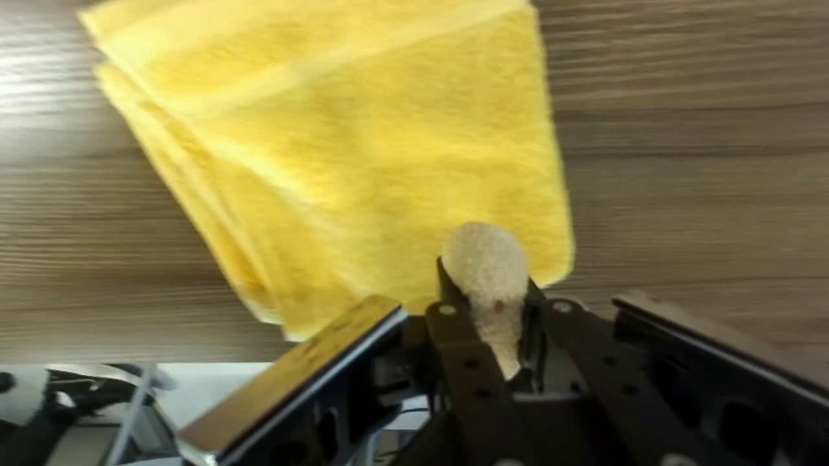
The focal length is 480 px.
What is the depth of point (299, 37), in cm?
19.1
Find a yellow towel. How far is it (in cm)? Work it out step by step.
Position in the image: (389, 148)
Edge pixels: (170, 189), (566, 189)
Span in pixels = 566 - 170 = 396 px
Physical span ≈ 19.1 cm
Depth = focal length × physical span / span in pixels = 480 × 19.1 / 396 = 23.2 cm
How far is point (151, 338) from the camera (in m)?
0.312
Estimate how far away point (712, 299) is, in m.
0.265
